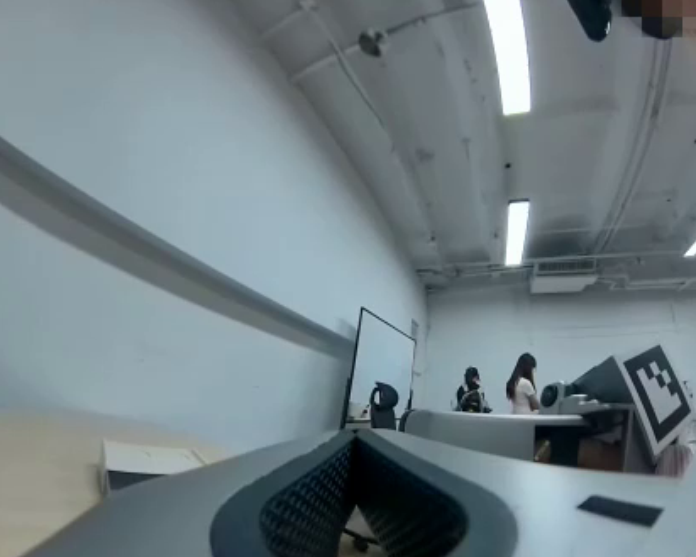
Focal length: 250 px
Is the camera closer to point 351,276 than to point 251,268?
no

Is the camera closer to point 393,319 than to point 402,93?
no

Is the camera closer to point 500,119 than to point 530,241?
yes

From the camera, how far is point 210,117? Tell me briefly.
Looks like 1.11 m.

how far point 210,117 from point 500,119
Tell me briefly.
Roughly 2.43 m.

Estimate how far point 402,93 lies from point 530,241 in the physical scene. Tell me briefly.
Around 2.82 m, point to point.

